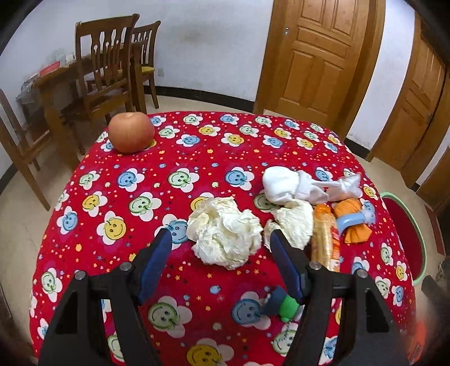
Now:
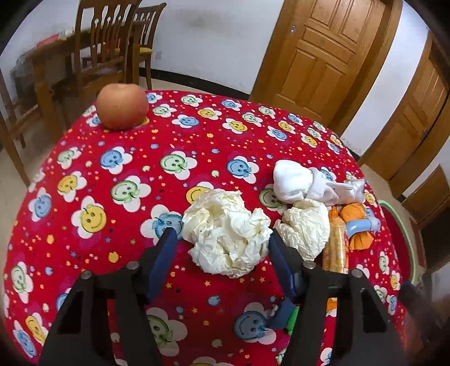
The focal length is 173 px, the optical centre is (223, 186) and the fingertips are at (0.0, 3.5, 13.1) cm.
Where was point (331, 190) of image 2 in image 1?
[318, 189]
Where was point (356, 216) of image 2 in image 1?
[349, 211]
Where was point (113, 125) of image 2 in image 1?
[125, 149]
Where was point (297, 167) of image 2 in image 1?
[284, 171]
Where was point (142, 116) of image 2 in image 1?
[150, 140]
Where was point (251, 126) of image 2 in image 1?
[247, 138]
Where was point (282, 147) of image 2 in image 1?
[277, 154]
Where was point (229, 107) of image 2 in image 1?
[227, 122]
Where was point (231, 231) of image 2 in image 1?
[225, 229]
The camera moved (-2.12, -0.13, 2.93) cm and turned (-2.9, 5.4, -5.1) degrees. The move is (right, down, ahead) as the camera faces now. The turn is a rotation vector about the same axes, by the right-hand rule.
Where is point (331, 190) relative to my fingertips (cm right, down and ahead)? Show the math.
Match in image 1: (318, 189)
Lens distortion: too large to triangulate
Depth ≈ 15.0 cm
Right of the camera ≈ 10.9 cm
Down from the camera ≈ 0.4 cm
From the fingertips = (right, down, depth) - fingertips = (10.9, 0.4, 15.0) - (0.0, 3.5, 13.1) = (10.9, -3.1, 1.9) cm
If I closed now, would that point be between the fingertips? no
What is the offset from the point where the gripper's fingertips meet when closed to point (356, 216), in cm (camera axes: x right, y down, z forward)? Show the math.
Match in image 1: (349, 211)
Lens distortion: too large to triangulate
Depth ≈ 16.0 cm
Right of the camera ≈ 16.0 cm
Down from the camera ≈ 3.6 cm
From the fingertips = (right, down, depth) - fingertips = (16.0, 3.6, 16.0) - (0.0, 3.5, 13.1) = (16.0, 0.1, 2.9) cm
If I closed now, would that point be between the fingertips? no
